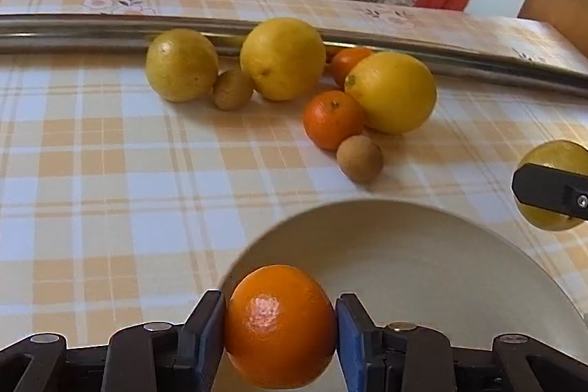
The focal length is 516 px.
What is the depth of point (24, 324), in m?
0.195
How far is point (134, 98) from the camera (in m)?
0.319
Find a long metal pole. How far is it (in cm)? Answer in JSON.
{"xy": [46, 38], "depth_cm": 32.1}
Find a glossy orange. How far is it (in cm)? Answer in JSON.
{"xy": [279, 326], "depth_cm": 12.9}
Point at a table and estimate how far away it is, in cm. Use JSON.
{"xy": [26, 157], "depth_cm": 26.3}
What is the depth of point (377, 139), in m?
0.344
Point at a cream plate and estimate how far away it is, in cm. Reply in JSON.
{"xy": [424, 260], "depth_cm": 26.2}
